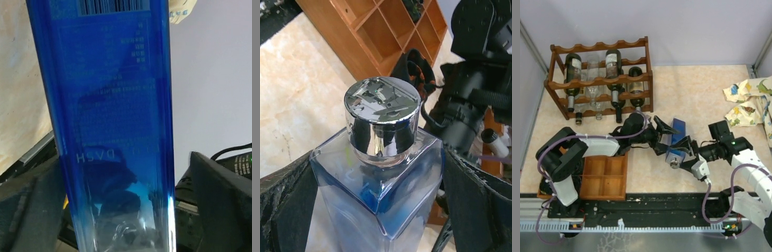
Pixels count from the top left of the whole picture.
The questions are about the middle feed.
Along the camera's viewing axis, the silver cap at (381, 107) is 3.9 inches out.
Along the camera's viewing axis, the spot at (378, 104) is 3.9 inches out.
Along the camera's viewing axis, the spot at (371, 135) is 3.9 inches out.
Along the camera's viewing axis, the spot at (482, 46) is 8.9 inches out.
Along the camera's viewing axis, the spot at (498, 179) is 3.9 inches out.
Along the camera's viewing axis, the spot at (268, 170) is 9.7 inches out.
